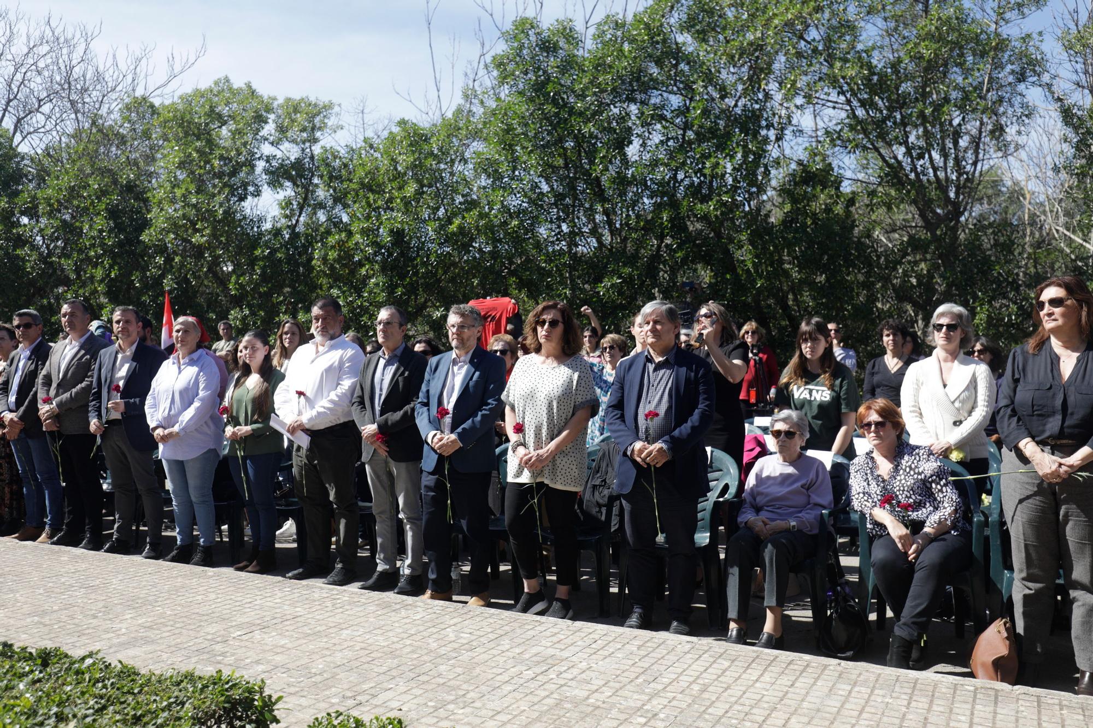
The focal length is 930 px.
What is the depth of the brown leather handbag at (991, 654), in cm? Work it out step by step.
Edges: (1001, 617), (1001, 682)
Real span ≈ 32.5 cm
Apparent span = 682 - 617 = 65 px
Distance from the camera = focal length · real span / apparent span = 930 · 32.5 / 65 = 465.0 cm
